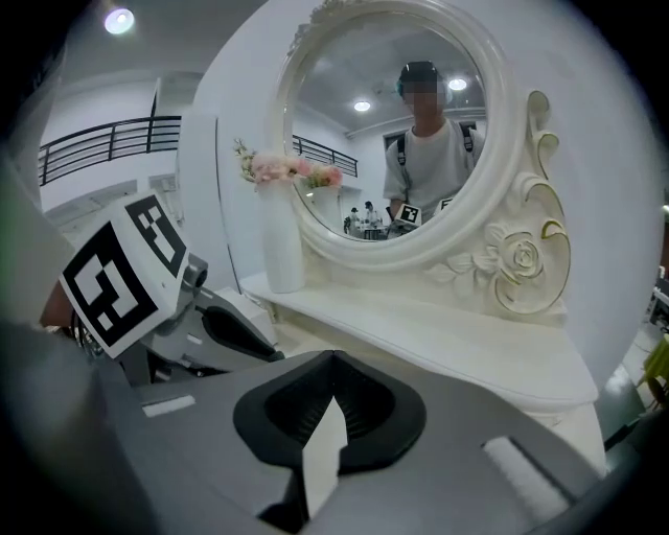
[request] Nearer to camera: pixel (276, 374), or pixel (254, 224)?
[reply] pixel (276, 374)
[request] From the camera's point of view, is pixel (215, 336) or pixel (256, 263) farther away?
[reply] I think pixel (256, 263).
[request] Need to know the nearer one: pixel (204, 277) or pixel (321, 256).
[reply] pixel (204, 277)
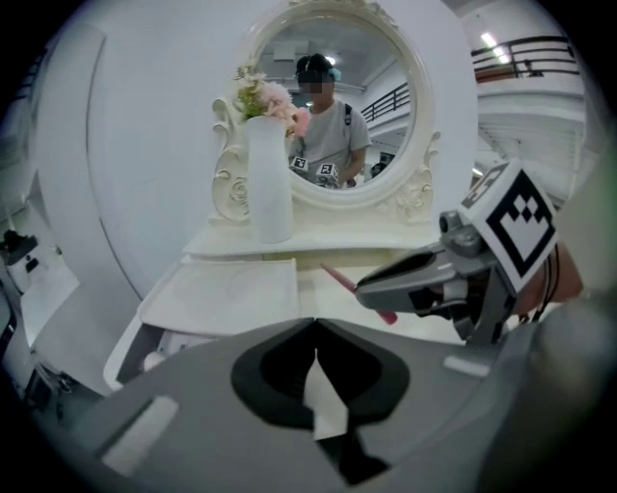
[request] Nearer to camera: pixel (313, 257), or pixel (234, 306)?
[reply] pixel (234, 306)
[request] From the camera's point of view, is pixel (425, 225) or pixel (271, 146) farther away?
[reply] I think pixel (425, 225).
